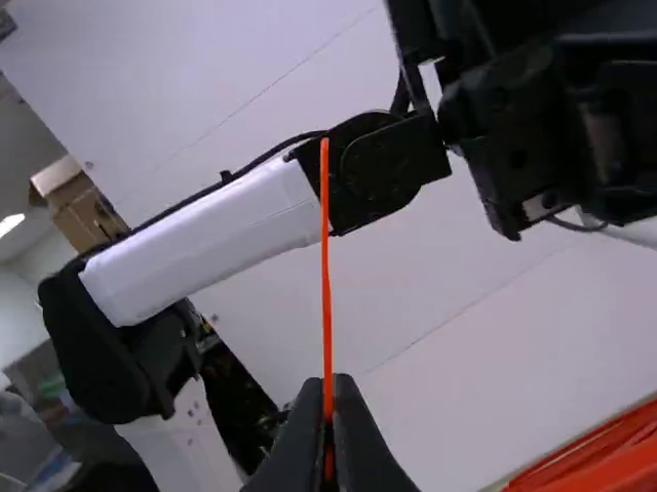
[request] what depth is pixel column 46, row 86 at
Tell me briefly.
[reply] The camera is 74 centimeters from pixel column 46, row 86.
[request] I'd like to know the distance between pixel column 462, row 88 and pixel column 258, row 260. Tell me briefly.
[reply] Roughly 17 centimeters.
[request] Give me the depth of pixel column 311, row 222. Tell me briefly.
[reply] That's 24 centimeters.
